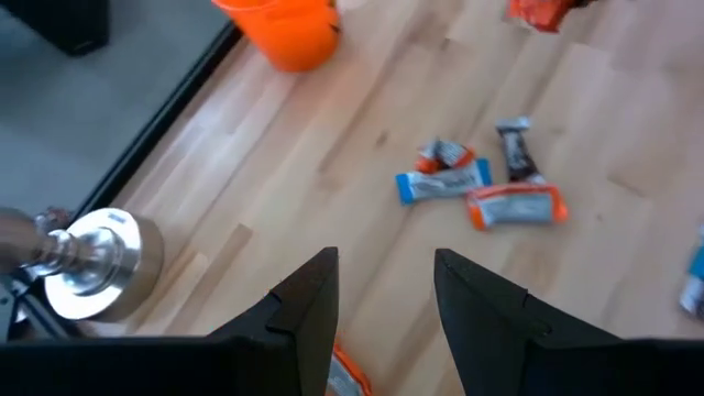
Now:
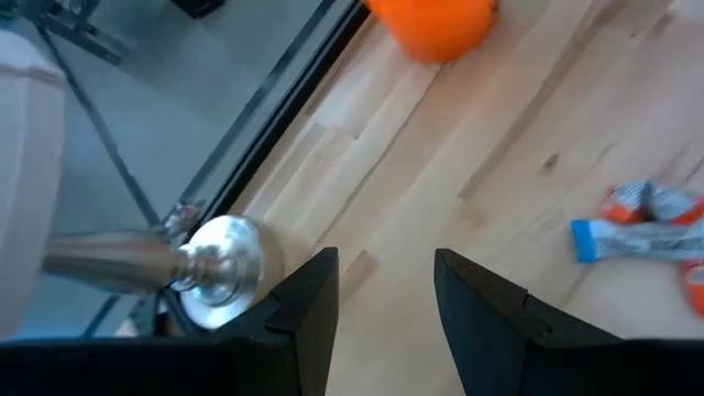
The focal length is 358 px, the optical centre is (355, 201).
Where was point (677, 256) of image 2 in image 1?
[461, 190]
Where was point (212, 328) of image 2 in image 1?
[79, 318]
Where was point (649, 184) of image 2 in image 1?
[439, 141]
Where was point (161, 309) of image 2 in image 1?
[19, 317]
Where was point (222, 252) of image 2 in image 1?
[98, 241]
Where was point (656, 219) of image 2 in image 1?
[446, 167]
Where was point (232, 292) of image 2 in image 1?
[104, 279]
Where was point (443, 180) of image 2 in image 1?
[305, 160]
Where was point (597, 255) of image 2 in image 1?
[414, 197]
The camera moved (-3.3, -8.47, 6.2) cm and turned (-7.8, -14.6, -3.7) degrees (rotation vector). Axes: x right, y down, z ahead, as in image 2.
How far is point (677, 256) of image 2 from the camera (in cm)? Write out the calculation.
Match in image 1: (461, 190)
Lens distortion: small
Corrected for the turn = (461, 190) rotated by (7.8, 14.6, 3.7) degrees = (576, 147)
Disparity in y = 147 − 256 = -109 px
Pixels from centre = 147 − 201 = -54 px
Depth = (focal length × move down − pixels from centre × move ahead) ÷ disparity = (358 × (-8.47) − (-54) × 6.2) ÷ (-109) = (-3032.26 − (-334.8)) ÷ (-109) = -2697.46 ÷ (-109) = 24.7 cm
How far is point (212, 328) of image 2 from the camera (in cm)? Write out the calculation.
Match in image 1: (79, 318)
Lens distortion: small
Corrected for the turn = (79, 318) rotated by (7.8, 14.6, 3.7) degrees = (204, 241)
Disparity in y = 241 − 328 = -87 px
Pixels from centre = 241 − 201 = 40 px
Depth = (focal length × move down − pixels from centre × move ahead) ÷ disparity = (358 × (-8.47) − 40 × 6.2) ÷ (-87) = (-3032.26 − 248) ÷ (-87) = -3280.26 ÷ (-87) = 37.7 cm
